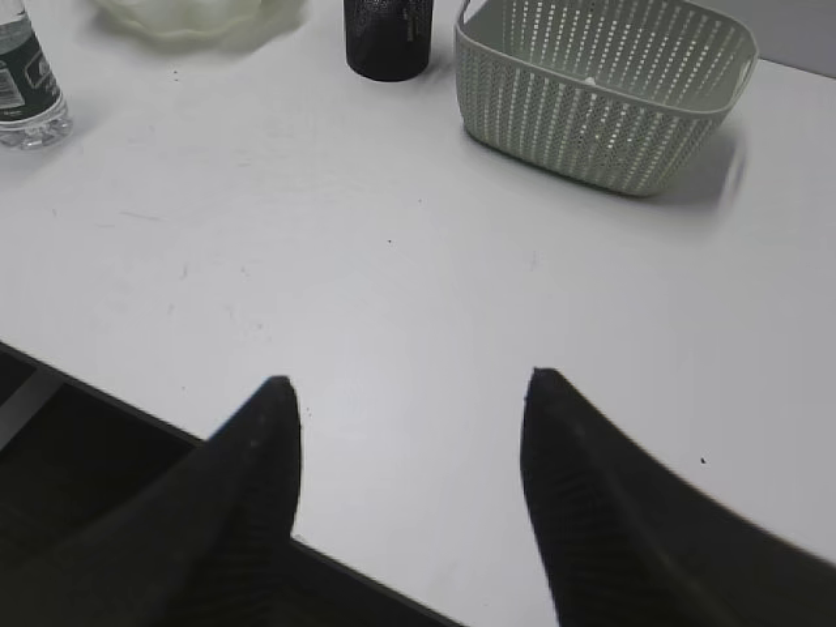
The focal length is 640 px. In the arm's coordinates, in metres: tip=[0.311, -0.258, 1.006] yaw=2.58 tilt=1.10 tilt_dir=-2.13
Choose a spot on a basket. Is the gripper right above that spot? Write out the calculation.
Basket: pixel (605, 92)
Spot straight below the gripper: below the image
Offset right in the image ≈ 0.128 m
Offset up in the image ≈ 0.297 m
Image right, in the arm's axes = (cos(yaw), sin(yaw)) = (cos(2.58), sin(2.58)) = (-0.846, 0.533)
Image up, in the arm's axes = (-sin(yaw), cos(yaw)) = (-0.533, -0.846)
Move = offset right · image right + offset up · image up = 0.128 · (-0.846, 0.533) + 0.297 · (-0.533, -0.846) = (-0.267, -0.183) m
New position = tip + move = (0.311, -0.258) + (-0.267, -0.183) = (0.044, -0.441) m
Length of the move = √((-0.267)² + (-0.183)²) = 0.324 m
Lined up (within 0.02 m)? 0.324 ≥ 0.02, so no
